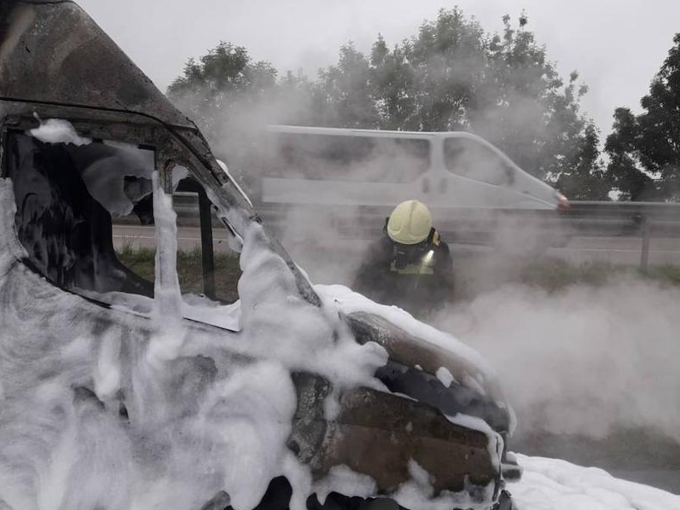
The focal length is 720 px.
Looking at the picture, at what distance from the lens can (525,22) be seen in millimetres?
17215

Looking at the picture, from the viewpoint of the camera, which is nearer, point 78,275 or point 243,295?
point 243,295

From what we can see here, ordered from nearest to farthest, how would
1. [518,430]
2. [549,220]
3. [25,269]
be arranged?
1. [25,269]
2. [518,430]
3. [549,220]

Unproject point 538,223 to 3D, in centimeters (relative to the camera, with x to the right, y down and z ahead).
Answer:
(283, -46, 1030)

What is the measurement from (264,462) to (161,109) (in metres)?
1.25

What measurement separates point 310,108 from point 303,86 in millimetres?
471

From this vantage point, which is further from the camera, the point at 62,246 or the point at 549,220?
the point at 549,220

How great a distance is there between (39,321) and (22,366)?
0.16 metres

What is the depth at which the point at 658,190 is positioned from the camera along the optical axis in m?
16.7

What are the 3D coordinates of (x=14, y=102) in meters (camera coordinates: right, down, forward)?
(-1.09, -0.51, 2.39)

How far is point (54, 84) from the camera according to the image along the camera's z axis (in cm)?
242

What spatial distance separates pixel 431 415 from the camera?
2.62 metres

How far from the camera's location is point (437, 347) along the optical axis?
9.51 ft

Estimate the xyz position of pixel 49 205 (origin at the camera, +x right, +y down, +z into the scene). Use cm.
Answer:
(-116, -20, 287)

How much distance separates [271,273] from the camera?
8.26 ft

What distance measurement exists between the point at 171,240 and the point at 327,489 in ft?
3.31

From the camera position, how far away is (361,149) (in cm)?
1219

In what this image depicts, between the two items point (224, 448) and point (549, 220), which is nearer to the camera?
point (224, 448)

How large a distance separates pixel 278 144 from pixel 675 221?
6.11 m

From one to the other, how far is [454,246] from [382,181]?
98.1 inches

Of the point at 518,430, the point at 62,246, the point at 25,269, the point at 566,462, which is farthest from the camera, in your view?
the point at 518,430

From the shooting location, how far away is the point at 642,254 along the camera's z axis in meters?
9.25

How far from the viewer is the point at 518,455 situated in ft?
15.4
